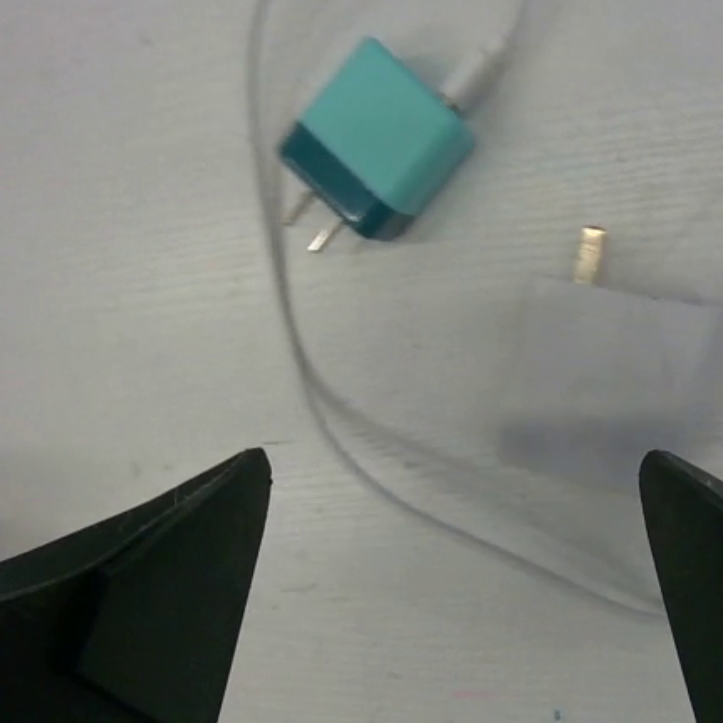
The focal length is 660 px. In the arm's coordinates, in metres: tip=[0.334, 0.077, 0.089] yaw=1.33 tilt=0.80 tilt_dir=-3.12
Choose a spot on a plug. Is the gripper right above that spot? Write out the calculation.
Plug: at (376, 141)
Spot straight below the gripper: (512, 417)
Error right in the image: about -0.034 m
Error up in the image: about 0.083 m
Image right, in the arm's axes = (cos(yaw), sin(yaw)) = (cos(1.33), sin(1.33)) = (0.238, 0.971)
Image up, in the arm's axes = (-sin(yaw), cos(yaw)) = (-0.971, 0.238)
Move = error right * image right + error up * image up = -0.034 * (0.238, 0.971) + 0.083 * (-0.971, 0.238) = (-0.089, -0.013) m
Target = tip + move = (0.334, 0.077) + (-0.089, -0.013) = (0.245, 0.064) m
Distance to move = sqrt((-0.089)^2 + (-0.013)^2) = 0.090 m
Lined up (within 0.02 m)? 0.090 >= 0.02, so no
